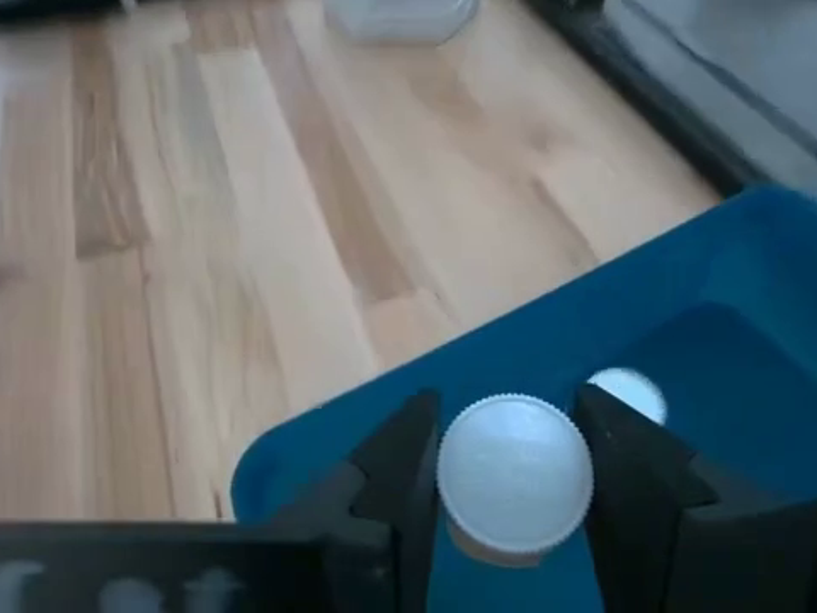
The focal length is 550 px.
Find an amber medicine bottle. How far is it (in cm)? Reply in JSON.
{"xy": [514, 474], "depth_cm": 8.9}
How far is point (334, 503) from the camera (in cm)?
6.1
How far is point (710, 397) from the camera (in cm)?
26.2
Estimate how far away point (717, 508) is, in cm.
6.0
